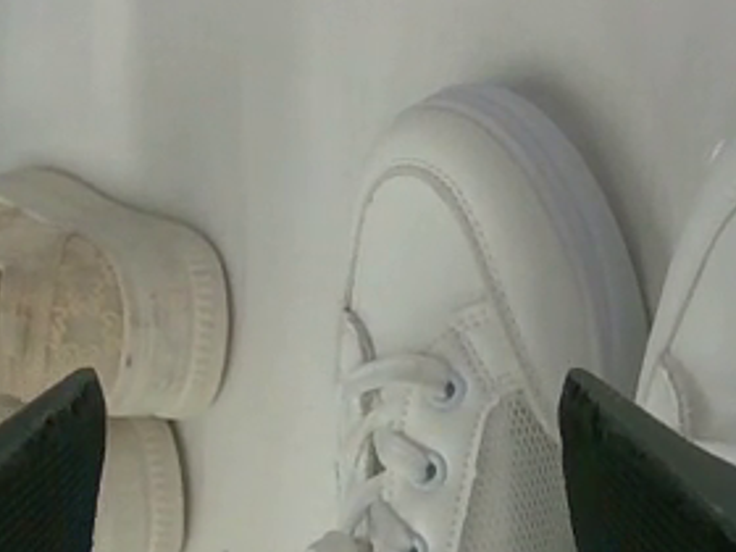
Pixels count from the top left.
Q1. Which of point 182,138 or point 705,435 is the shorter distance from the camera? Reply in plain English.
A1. It looks like point 705,435 is nearer.

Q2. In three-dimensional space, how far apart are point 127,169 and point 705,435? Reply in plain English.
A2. That's roughly 33.4 centimeters.

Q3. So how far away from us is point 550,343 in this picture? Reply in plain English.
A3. It's about 24.6 centimeters away.

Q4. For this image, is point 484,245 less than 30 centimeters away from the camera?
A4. yes

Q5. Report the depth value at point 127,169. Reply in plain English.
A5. It's roughly 47.2 centimeters from the lens.

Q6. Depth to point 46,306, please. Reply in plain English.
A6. The depth is 37.8 centimeters.

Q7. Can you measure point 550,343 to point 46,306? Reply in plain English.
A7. Close to 21.0 centimeters.

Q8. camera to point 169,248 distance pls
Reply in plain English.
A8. 40.7 centimeters.

